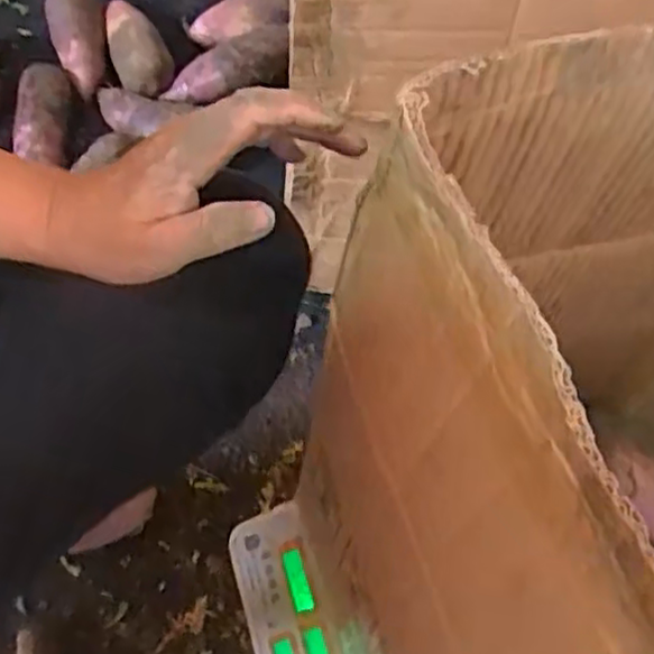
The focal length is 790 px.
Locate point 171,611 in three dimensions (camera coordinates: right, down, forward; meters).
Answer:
(-0.146, 0.267, 0.729)

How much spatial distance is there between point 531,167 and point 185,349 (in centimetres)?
20.0

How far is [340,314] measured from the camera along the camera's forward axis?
0.437m

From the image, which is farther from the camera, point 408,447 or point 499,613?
point 408,447

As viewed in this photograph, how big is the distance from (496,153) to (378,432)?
0.153 metres

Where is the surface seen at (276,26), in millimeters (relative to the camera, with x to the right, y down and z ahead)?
(-65, -380, 1004)

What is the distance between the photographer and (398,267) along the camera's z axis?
35.7 centimetres

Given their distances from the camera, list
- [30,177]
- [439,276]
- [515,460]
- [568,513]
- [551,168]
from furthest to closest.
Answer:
[551,168]
[30,177]
[439,276]
[515,460]
[568,513]

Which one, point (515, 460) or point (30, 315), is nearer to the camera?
point (515, 460)

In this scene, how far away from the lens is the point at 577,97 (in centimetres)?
35.3

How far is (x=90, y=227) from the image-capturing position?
0.344m

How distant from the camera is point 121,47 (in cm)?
97.6

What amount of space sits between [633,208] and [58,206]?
30.9 centimetres

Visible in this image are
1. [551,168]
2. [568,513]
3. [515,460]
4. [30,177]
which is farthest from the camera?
[551,168]

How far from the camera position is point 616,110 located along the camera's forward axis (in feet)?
1.245

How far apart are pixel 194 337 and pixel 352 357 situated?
87 mm

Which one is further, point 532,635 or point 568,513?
point 532,635

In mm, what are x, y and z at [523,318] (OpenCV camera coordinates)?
(64, -3, 262)

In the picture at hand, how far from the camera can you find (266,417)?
83.6 centimetres

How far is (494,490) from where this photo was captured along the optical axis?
0.309 m

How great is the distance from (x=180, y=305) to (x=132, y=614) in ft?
1.396

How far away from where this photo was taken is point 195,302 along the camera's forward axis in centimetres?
42.4

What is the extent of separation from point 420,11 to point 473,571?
15.83 inches
